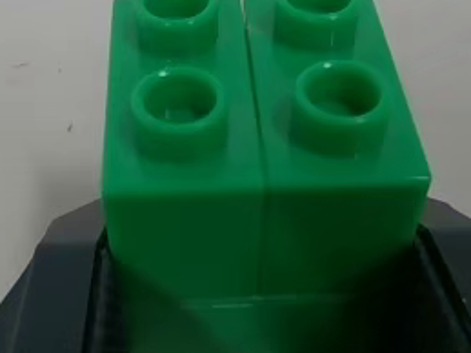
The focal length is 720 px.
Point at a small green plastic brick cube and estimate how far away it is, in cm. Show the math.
Position in the image: (348, 175)
Edges: (261, 136), (414, 127)
Apparent size = sqrt((414 - 261)^2 + (136 - 127)^2) = 153 px
Physical size ≈ 1.6 cm
Distance from the camera = focal length * physical size / apparent size = 720 * 1.6 / 153 = 7.5 cm
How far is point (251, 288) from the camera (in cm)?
8.3
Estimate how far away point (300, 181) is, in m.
0.071
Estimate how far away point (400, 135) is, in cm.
7.4
